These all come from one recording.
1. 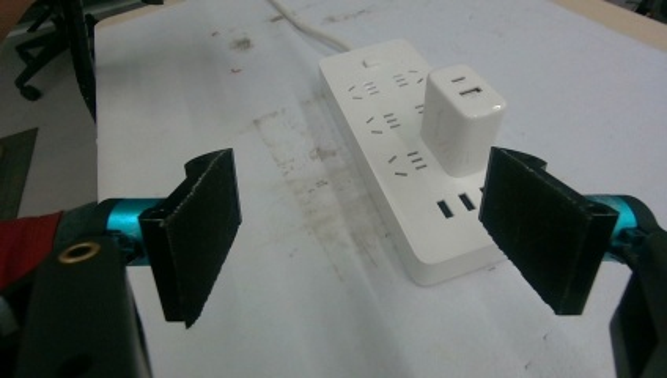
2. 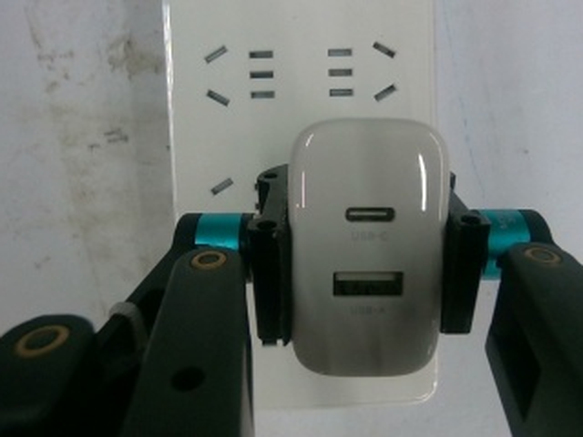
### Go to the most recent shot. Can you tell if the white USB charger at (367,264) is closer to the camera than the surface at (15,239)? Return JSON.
{"result": true}

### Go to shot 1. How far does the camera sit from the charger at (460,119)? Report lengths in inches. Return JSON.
{"result_in": 7.2}

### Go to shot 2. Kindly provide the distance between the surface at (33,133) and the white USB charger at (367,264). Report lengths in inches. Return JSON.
{"result_in": 5.7}

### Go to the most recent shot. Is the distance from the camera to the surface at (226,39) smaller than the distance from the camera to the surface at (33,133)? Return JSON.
{"result": true}

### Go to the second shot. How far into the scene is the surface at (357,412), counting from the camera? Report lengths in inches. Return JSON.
{"result_in": 6.4}

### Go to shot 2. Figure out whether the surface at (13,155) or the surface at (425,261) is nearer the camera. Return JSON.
{"result": "surface at (425,261)"}

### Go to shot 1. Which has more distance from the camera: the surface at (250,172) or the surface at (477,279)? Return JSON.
{"result": "surface at (250,172)"}

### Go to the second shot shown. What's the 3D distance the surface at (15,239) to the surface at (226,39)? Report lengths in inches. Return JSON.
{"result_in": 4.6}

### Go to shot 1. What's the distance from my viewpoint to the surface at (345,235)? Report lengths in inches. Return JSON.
{"result_in": 8.9}

